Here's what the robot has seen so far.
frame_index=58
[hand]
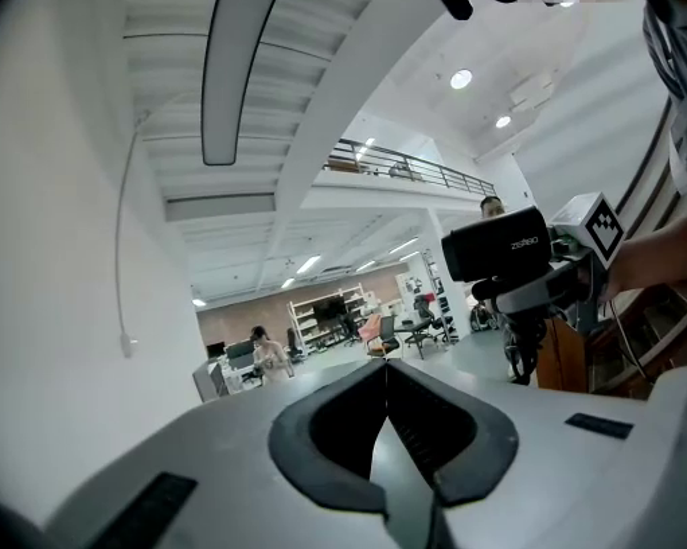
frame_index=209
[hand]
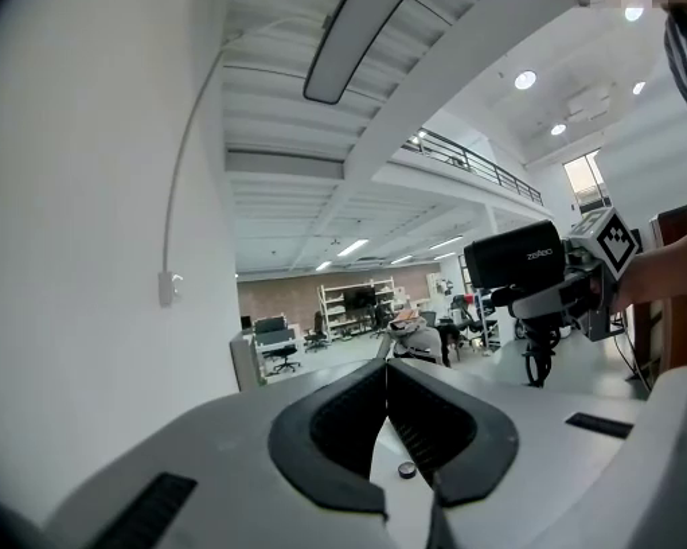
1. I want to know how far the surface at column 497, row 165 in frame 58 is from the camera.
5.58 m
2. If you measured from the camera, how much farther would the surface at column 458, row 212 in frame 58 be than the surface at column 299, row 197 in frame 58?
1.89 m
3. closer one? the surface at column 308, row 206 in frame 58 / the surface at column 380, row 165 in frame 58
the surface at column 308, row 206 in frame 58
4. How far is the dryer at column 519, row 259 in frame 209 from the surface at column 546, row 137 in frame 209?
8.79 m
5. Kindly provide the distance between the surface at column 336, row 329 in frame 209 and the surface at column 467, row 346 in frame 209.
3.46 m
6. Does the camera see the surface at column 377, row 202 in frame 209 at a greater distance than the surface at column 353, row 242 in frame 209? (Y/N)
N
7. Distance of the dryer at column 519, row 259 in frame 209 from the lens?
0.19 m
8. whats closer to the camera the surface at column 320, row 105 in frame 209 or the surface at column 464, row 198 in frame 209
the surface at column 320, row 105 in frame 209
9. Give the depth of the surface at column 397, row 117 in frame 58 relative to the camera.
4.02 m
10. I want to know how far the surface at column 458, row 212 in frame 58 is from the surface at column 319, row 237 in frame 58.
3.03 m
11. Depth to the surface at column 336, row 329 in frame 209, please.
5.74 m
